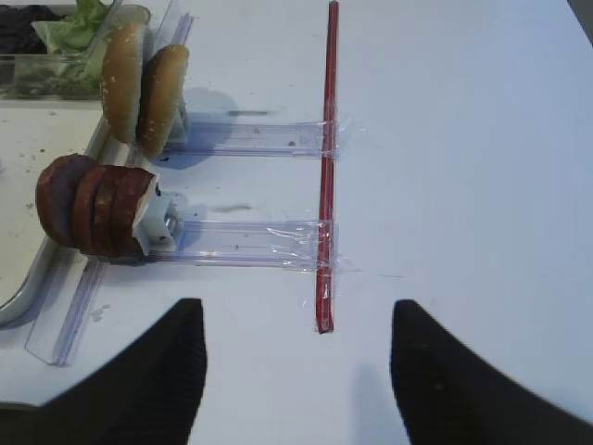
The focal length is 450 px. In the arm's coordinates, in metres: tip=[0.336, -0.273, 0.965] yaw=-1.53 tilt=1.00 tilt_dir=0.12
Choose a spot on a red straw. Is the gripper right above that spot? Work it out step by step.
Red straw: at (326, 158)
Where the gripper would land: (330, 437)
Gap right in the image ≈ 0.005 m
Gap up in the image ≈ 0.203 m
Image right, in the arm's axes = (cos(yaw), sin(yaw)) = (cos(-1.53), sin(-1.53)) = (0.041, -0.999)
Image up, in the arm's axes = (-sin(yaw), cos(yaw)) = (0.999, 0.041)
Move = gap right × image right + gap up × image up = 0.005 × (0.041, -0.999) + 0.203 × (0.999, 0.041) = (0.203, 0.003) m
Goal = tip + move = (0.336, -0.273) + (0.203, 0.003) = (0.539, -0.270) m
Length of the move = √(0.203² + 0.003²) = 0.203 m
Lined up (within 0.02 m)? 0.203 ≥ 0.02, so no
